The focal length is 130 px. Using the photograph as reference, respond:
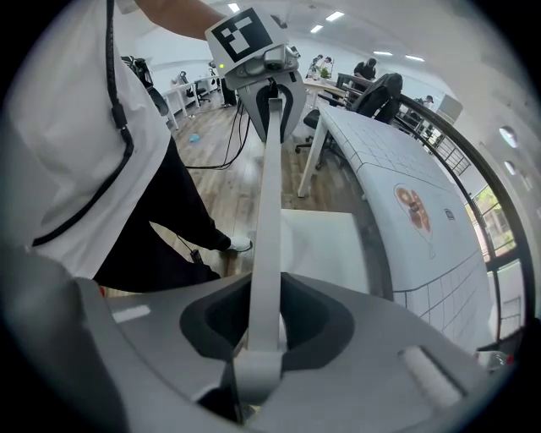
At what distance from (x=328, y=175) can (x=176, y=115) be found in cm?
416.4

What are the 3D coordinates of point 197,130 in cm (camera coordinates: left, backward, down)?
(132.7, -194.5, -149.1)

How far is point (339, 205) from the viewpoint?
115.4 centimetres

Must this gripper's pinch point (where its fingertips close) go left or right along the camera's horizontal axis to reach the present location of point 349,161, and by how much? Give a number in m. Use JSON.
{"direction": "right", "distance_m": 0.256}

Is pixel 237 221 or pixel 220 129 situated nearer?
pixel 237 221

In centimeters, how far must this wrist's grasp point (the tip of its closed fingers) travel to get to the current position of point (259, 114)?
22.2

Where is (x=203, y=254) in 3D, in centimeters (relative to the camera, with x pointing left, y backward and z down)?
(50.6, -88.8, 33.1)

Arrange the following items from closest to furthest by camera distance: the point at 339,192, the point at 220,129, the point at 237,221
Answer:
the point at 237,221, the point at 339,192, the point at 220,129

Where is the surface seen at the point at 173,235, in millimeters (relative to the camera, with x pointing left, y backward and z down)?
(827, -946, 207)

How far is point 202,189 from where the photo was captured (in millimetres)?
1212

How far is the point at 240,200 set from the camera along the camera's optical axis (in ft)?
3.77

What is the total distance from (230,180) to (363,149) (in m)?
1.19

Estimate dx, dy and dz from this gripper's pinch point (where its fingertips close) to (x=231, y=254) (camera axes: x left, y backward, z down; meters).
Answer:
(0.278, -0.798, 0.270)

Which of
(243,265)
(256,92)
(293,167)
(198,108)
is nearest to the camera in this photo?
(256,92)

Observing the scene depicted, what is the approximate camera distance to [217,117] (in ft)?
7.39

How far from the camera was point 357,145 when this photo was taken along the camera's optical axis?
33.0 centimetres

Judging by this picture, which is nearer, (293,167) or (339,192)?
(339,192)

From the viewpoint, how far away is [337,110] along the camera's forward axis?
52.9 centimetres

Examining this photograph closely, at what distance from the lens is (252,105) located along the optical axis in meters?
0.17

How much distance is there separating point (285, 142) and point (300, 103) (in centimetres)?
174.9

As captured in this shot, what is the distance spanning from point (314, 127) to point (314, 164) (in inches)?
27.53

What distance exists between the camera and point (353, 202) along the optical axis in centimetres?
118.1

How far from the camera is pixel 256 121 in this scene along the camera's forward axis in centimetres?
18.6

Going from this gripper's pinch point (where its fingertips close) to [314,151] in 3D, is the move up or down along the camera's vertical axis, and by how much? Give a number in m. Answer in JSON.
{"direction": "up", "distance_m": 0.444}

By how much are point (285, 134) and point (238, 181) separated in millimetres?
1143

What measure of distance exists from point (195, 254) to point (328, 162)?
1.70 m

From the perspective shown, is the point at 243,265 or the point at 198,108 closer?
the point at 243,265
